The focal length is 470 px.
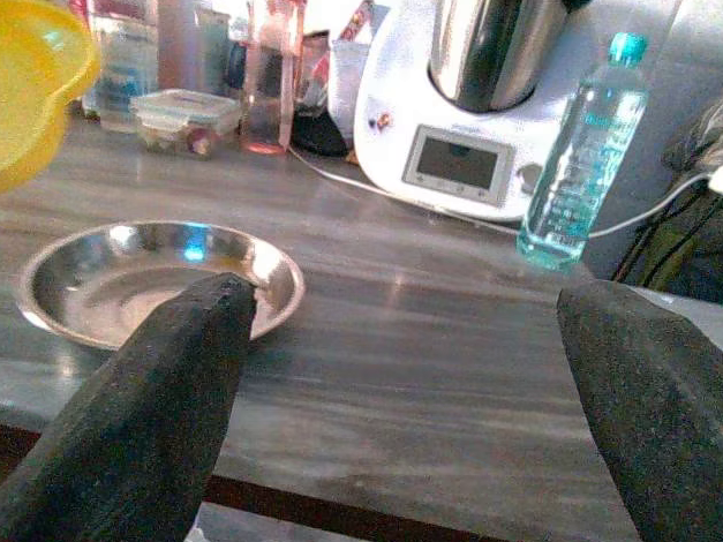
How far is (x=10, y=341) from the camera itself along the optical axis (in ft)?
0.812

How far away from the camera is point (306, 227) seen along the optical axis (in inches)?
18.24

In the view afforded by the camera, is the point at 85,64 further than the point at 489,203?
No

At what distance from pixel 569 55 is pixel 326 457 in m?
0.603

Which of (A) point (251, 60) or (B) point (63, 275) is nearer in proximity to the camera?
(B) point (63, 275)

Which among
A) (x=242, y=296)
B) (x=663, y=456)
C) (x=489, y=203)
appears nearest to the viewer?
(x=663, y=456)

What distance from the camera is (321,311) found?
332 millimetres

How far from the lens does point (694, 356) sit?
0.225ft

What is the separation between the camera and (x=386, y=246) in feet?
1.521

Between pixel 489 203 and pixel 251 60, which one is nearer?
pixel 489 203

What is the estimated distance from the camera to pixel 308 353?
0.289 m

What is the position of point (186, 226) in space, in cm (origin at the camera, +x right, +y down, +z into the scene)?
(-12.7, -3.2, 33.7)

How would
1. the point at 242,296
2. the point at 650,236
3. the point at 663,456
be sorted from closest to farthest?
the point at 663,456 < the point at 242,296 < the point at 650,236

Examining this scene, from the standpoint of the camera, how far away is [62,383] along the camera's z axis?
0.231 m

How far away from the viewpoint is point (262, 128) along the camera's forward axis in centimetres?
68.7

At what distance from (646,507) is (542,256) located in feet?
1.474

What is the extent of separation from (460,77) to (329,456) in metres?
0.499

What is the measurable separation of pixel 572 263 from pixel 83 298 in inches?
17.76

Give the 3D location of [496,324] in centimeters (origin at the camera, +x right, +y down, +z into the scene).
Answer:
(10.6, 4.2, 36.9)

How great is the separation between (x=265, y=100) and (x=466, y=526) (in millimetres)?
613

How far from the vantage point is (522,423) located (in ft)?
0.891

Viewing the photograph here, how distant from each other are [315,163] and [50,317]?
19.38 inches

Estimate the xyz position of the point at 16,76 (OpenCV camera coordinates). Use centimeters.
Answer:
(-18.0, -10.2, 24.1)
